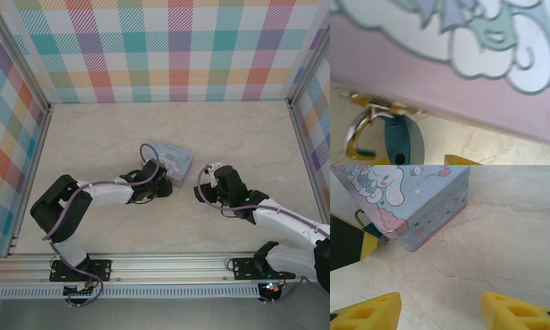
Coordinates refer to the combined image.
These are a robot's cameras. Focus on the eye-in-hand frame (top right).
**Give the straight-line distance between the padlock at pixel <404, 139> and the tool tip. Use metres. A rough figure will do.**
0.03 m.

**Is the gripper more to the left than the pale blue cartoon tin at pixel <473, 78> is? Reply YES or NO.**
YES.

